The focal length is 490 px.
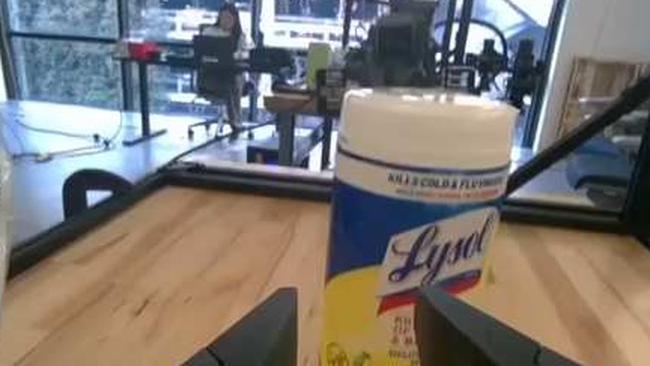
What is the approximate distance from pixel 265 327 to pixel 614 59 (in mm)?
4730

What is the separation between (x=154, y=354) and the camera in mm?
375

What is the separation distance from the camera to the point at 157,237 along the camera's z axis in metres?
0.597

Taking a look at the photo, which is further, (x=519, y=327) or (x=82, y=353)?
(x=519, y=327)

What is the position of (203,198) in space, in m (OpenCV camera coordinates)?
(-0.187, 0.024, 0.747)

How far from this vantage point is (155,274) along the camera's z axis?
1.648 ft

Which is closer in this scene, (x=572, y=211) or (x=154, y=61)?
(x=572, y=211)

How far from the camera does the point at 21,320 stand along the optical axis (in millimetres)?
407

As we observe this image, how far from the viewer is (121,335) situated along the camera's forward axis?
396 mm

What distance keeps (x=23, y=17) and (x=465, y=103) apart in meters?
5.713

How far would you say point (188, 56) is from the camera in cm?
396.9

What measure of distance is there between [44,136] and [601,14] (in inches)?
186.67

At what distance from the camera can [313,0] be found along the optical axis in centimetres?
445.6

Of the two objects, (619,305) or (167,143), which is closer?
(619,305)

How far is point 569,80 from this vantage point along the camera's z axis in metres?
4.153

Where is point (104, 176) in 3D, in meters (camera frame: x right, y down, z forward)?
(-0.311, -0.008, 0.682)

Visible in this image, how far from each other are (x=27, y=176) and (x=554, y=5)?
4.300 m

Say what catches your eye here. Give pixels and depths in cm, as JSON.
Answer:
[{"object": "tub", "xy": [419, 247], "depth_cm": 27.8}]
